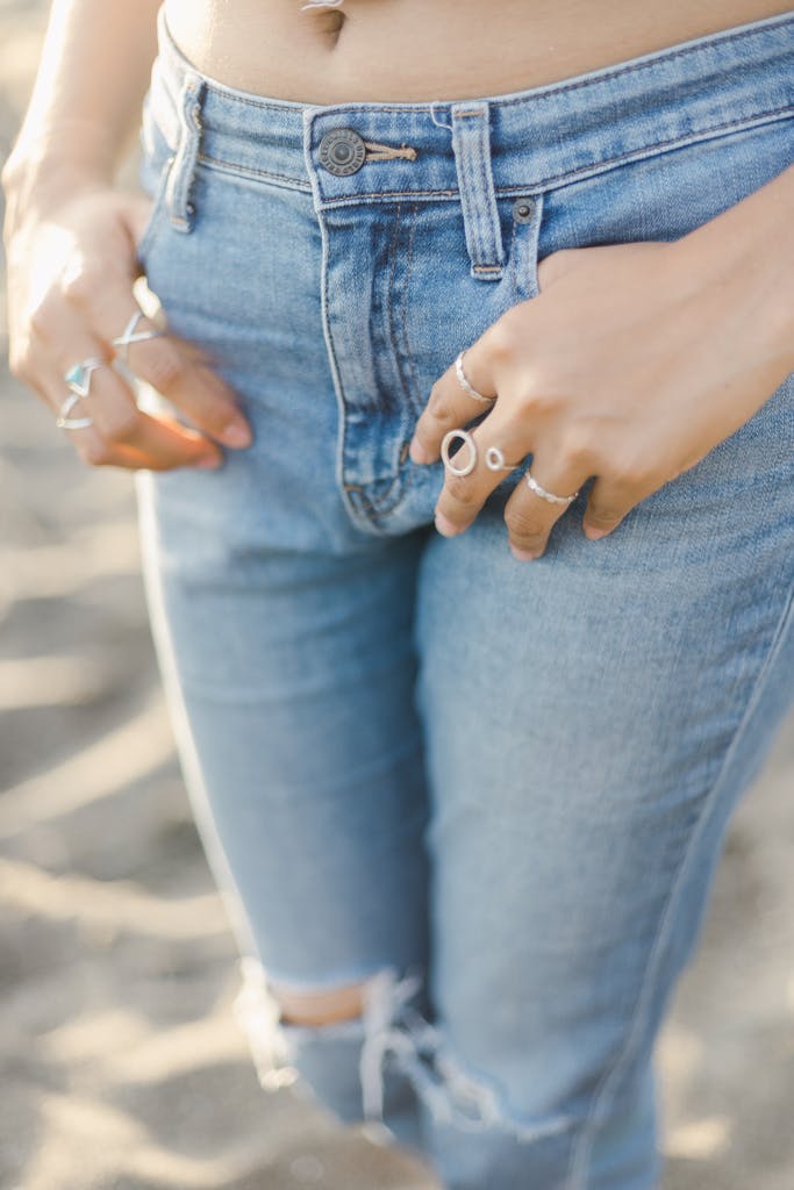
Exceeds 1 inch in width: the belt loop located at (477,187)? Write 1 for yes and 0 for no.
0
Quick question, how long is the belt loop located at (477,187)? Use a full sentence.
Along its longest axis, the belt loop located at (477,187) measures 2.1 inches.
